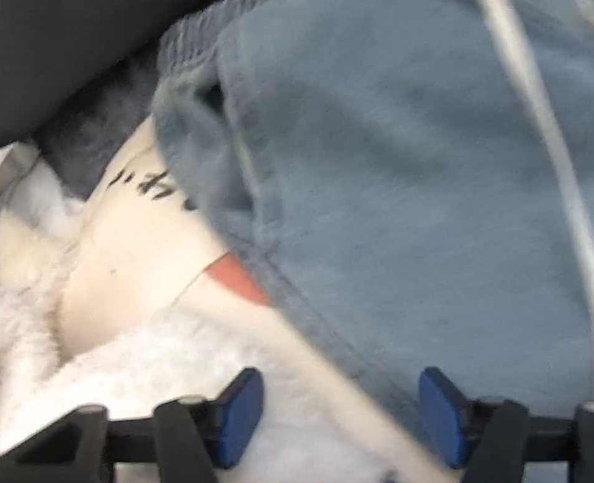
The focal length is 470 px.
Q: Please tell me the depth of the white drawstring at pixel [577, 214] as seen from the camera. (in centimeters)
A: 17.7 centimeters
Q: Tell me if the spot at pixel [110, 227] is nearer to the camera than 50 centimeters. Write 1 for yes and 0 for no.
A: 1
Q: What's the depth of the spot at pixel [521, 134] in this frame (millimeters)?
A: 192 millimeters
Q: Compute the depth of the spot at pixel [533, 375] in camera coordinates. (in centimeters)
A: 16.6 centimeters
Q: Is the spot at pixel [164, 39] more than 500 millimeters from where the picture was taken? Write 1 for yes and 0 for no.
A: 0
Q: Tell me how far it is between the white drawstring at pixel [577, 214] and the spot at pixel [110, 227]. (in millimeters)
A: 225 millimeters
